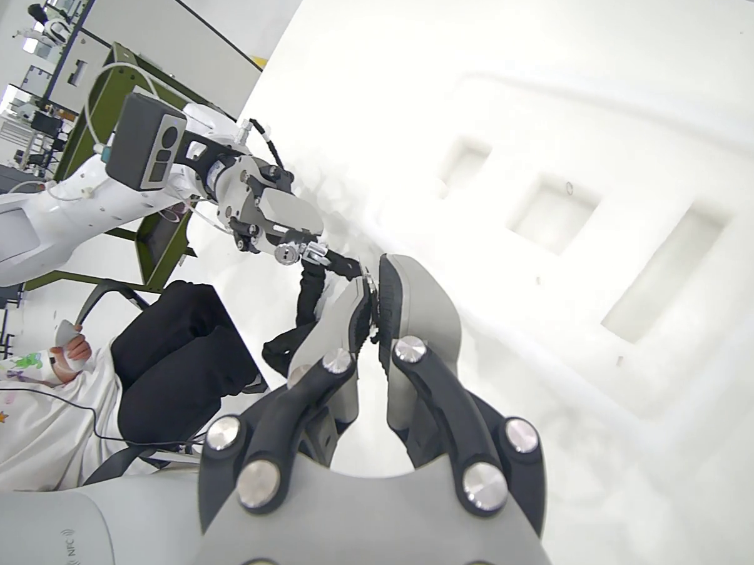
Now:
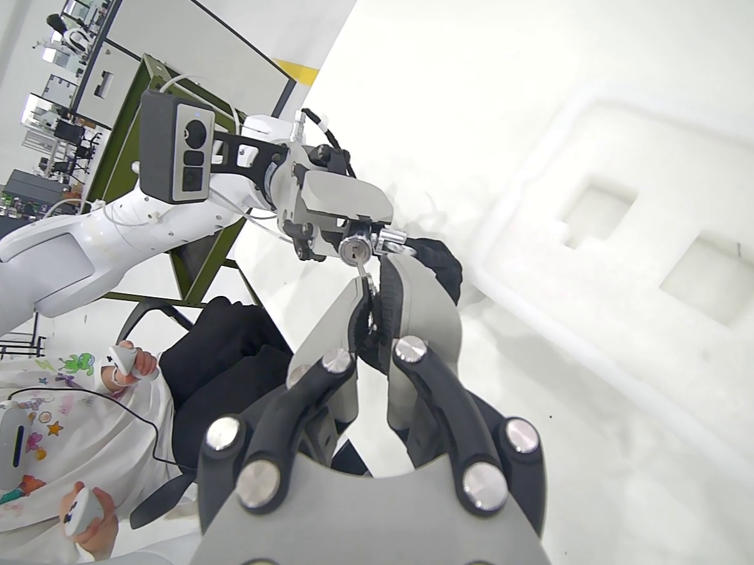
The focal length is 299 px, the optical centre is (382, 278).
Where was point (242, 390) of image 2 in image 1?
[195, 371]
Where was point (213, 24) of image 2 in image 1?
[190, 19]
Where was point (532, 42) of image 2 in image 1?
[438, 29]
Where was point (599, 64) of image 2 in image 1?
[488, 45]
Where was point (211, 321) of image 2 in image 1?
[164, 302]
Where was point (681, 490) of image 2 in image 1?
[537, 421]
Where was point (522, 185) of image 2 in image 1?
[409, 149]
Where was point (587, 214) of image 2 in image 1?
[458, 172]
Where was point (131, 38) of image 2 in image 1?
[106, 29]
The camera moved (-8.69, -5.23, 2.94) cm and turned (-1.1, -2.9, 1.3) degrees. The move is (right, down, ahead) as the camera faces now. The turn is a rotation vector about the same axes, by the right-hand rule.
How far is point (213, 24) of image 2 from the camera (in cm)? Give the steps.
In image 1: (190, 19)
Lens distortion: too large to triangulate
Estimated depth ≈ 148.1 cm
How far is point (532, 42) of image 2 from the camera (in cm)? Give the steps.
In image 1: (438, 29)
Lens distortion: too large to triangulate
Estimated depth ≈ 30.8 cm
